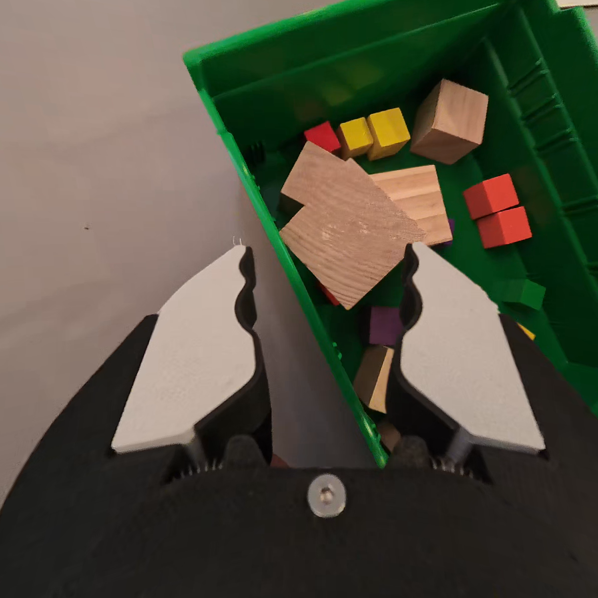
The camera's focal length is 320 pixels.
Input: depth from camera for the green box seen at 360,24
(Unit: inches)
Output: 5.7 in
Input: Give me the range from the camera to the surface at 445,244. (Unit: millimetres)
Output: 246 mm
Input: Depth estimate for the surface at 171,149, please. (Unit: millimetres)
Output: 225 mm
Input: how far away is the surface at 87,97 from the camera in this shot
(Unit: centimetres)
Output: 21.7 cm
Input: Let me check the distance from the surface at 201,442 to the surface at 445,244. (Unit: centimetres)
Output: 23.7 cm
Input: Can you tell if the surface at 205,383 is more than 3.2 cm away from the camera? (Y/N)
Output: Y
